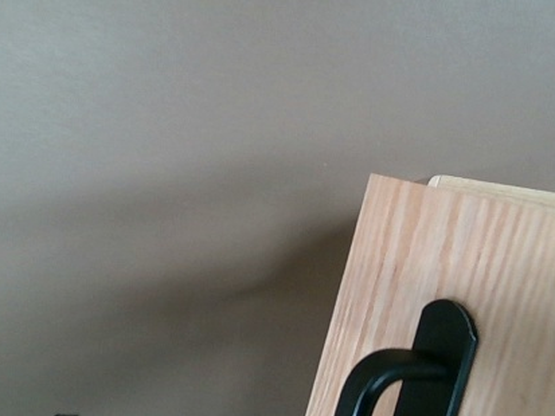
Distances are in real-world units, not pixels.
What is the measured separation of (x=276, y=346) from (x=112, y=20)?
11.23 inches

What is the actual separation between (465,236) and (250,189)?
8.76 inches

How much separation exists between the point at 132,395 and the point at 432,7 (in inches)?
15.57

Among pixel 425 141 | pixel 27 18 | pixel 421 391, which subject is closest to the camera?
pixel 421 391

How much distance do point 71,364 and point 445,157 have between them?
1.158 feet

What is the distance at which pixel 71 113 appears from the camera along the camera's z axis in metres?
0.35

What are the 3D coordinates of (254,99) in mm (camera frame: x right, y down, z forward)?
(-17, -81, 396)

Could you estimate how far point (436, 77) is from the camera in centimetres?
44.3

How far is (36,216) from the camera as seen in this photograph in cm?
35.9

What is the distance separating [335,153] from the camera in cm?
42.7

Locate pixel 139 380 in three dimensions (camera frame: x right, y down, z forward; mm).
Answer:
(-111, 139, 409)

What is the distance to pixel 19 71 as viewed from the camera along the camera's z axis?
0.34 metres

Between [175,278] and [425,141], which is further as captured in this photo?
[425,141]

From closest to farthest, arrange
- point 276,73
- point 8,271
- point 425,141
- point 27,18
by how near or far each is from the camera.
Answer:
point 27,18, point 8,271, point 276,73, point 425,141

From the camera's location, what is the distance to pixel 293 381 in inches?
18.11

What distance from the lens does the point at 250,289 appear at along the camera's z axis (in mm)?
427

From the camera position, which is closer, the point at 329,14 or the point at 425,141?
the point at 329,14

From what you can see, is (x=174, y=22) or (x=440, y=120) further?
(x=440, y=120)

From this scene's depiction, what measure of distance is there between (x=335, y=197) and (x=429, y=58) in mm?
139

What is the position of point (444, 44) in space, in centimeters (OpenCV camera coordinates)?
(13.8, -13.5, 43.9)

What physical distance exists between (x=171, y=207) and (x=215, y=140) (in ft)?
0.20

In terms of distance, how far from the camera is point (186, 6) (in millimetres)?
367

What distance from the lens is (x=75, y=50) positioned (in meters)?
0.35
